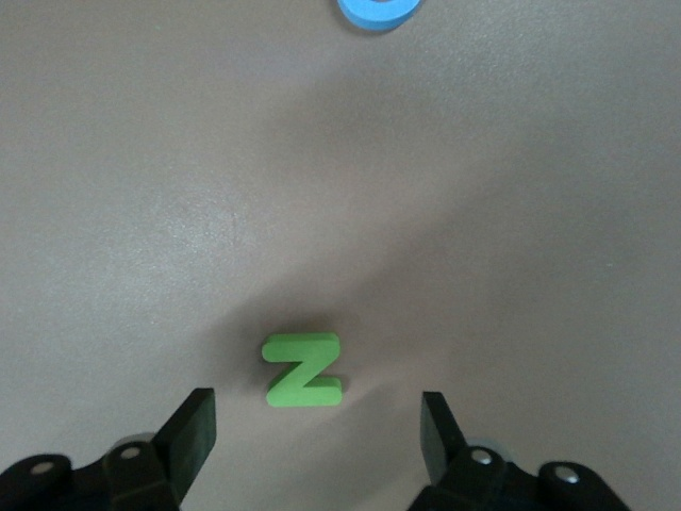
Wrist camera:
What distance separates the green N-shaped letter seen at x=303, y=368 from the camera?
16.9 cm.
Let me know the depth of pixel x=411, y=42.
15.3 cm.
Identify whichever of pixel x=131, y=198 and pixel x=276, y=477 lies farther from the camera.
Pixel x=276, y=477.
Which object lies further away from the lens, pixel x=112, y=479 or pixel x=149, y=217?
Pixel x=149, y=217.
